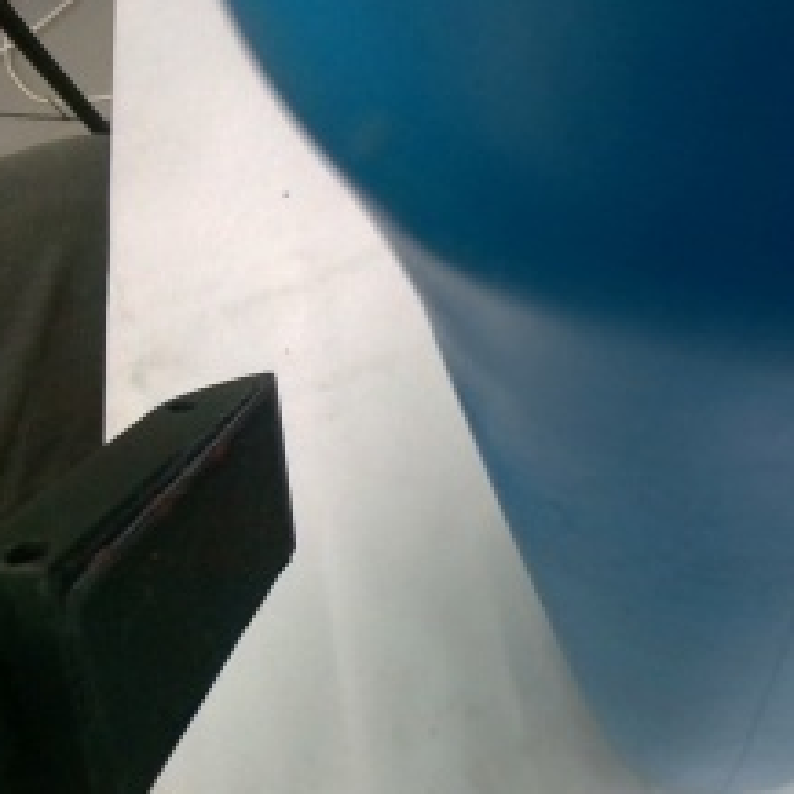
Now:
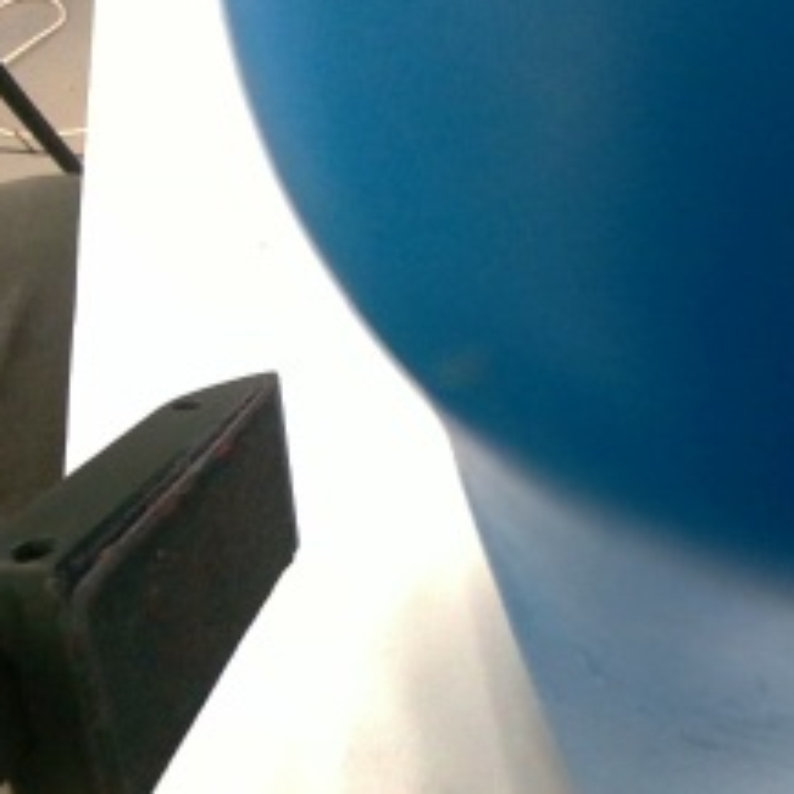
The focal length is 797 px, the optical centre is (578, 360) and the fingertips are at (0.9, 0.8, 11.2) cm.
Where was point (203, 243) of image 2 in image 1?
[228, 196]
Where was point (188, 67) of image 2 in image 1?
[207, 23]
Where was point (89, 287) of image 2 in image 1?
[121, 253]
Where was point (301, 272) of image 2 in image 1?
[323, 221]
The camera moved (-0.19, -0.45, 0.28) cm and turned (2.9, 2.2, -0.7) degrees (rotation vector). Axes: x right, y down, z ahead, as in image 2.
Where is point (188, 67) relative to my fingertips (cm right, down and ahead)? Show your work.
In image 1: (207, 23)
Lens distortion: small
Without the rotation = (207, 23) rotated by (-2.9, -2.2, 0.7) degrees = (181, 59)
Disparity in y = 59 − 67 = -8 px, too small to triangulate
Estimated depth ≈ 28.6 cm
Right of the camera = (x − centre x) × depth ÷ focal length = (188 − 578) × 28.6 ÷ 797 = -14.0 cm
Down from the camera = (y − centre y) × depth ÷ focal length = (67 − 360) × 28.6 ÷ 797 = -10.5 cm
Offset = (right, down, depth) − fingertips = (-14.0, -10.5, 28.6) − (0.9, 0.8, 11.2) = (-14.9, -11.3, 17.4) cm
Is that point where the fingertips would close? no
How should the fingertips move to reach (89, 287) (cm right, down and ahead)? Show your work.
In image 1: (121, 253)
Lens distortion: small
Without the rotation = (121, 253) rotated by (-2.9, -2.2, 0.7) degrees = (83, 286)
Disparity in x = 83 − 89 = -6 px, too small to triangulate
Estimated depth ≈ 23.0 cm
Right of the camera = (x − centre x) × depth ÷ focal length = (89 − 578) × 23.0 ÷ 797 = -14.1 cm
Down from the camera = (y − centre y) × depth ÷ focal length = (287 − 360) × 23.0 ÷ 797 = -2.1 cm
Offset = (right, down, depth) − fingertips = (-14.1, -2.1, 23.0) − (0.9, 0.8, 11.2) = (-15.0, -2.9, 11.8) cm
Is that point where the fingertips would close? no
